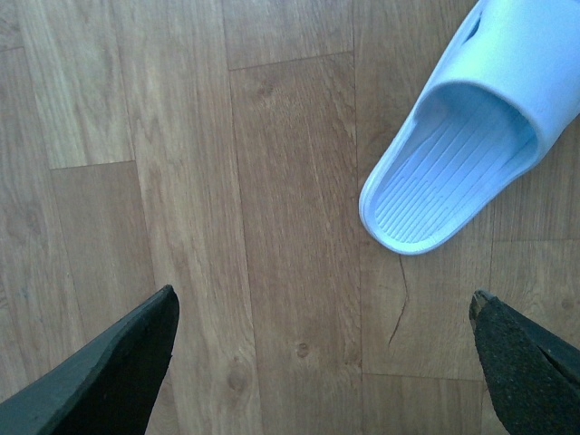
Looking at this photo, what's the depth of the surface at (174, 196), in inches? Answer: about 14.2 in
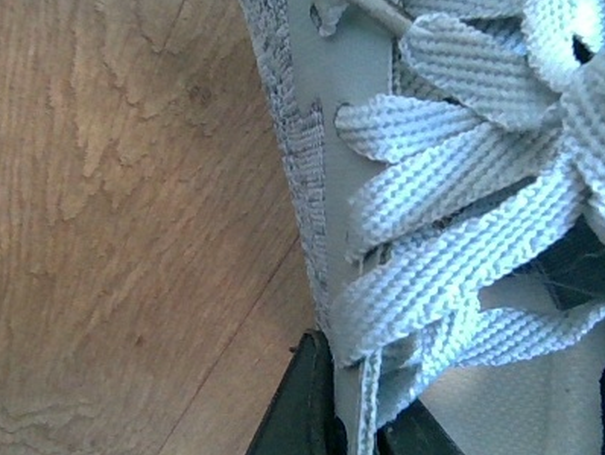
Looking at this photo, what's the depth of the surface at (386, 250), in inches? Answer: about 2.9 in
